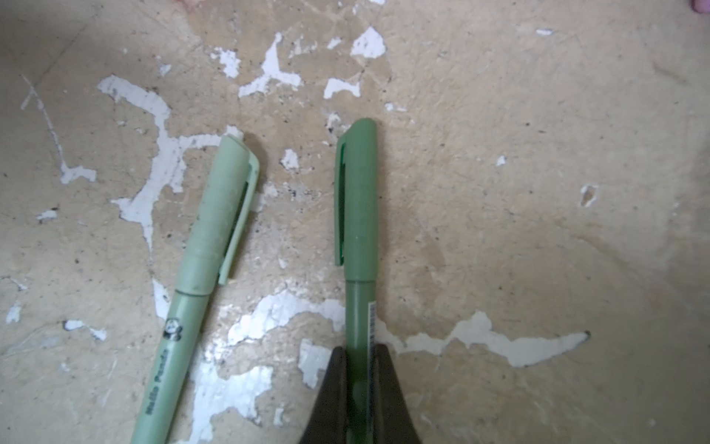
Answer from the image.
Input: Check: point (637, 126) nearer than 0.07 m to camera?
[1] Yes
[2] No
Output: [2] No
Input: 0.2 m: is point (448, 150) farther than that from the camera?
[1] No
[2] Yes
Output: [1] No
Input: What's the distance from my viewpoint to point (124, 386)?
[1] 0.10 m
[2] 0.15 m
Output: [1] 0.10 m
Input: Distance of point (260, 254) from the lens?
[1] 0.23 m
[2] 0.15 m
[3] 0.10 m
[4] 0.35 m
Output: [3] 0.10 m
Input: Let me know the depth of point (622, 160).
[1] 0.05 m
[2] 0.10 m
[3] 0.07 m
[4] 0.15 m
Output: [2] 0.10 m
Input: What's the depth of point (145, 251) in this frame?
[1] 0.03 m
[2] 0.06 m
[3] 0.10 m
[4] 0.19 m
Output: [3] 0.10 m
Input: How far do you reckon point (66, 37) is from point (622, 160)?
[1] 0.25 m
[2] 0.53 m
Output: [1] 0.25 m
